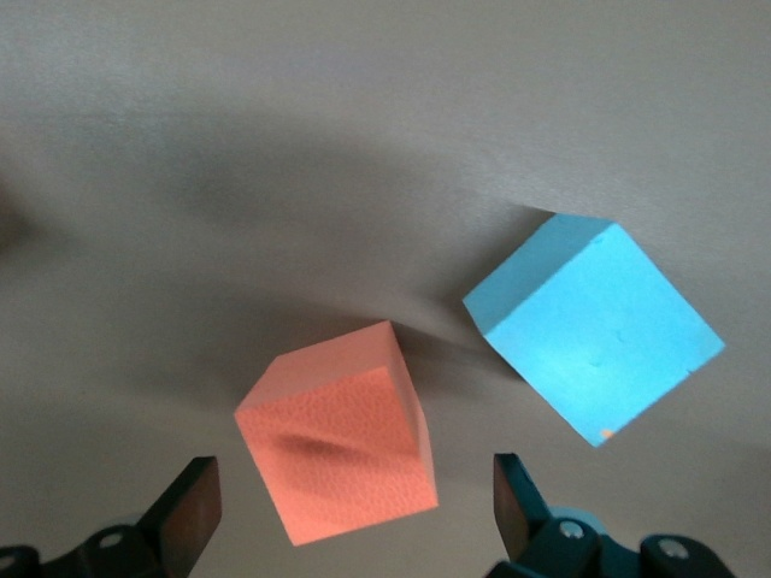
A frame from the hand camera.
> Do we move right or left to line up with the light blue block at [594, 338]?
right
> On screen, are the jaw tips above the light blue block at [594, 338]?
no
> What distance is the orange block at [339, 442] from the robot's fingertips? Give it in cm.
1.0 cm
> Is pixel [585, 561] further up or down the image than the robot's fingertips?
down
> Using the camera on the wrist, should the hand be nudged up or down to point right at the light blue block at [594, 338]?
up
